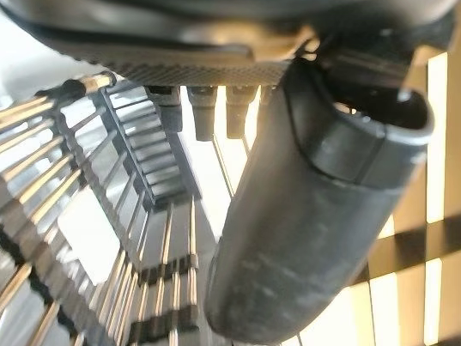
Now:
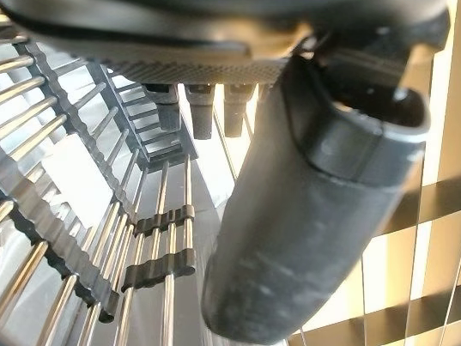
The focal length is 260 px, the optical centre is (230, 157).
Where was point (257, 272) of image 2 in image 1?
on the gripper
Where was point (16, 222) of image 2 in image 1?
[32, 285]
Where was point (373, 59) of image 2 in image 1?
on the gripper
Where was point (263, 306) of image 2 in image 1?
on the gripper
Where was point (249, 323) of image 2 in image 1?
on the gripper
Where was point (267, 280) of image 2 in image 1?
on the gripper
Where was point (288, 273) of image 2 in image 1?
on the gripper
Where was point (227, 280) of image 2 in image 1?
on the gripper
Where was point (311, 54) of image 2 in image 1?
on the gripper
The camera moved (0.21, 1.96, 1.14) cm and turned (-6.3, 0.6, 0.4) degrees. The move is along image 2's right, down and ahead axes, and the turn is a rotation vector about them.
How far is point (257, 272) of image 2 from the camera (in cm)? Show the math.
In image 1: it moves with the camera, so can't triangulate
Depth by eye ~ 6.7 cm
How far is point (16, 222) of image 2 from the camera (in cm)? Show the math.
In image 1: (32, 285)
Lens distortion: small
With the camera's turn undone = (32, 285) rotated by (6.3, -0.6, -0.4) degrees = (38, 253)
Parallax in y = 253 - 222 = 31 px
Pixels from centre = 253 - 157 = 96 px
Depth = (focal length * move down - pixels from centre * move ahead) / parallax = (260 * 1.96 - 96 * 1.14) / 31 = (509.6 - 109.44) / 31 = 400.16 / 31 = 12.9 cm
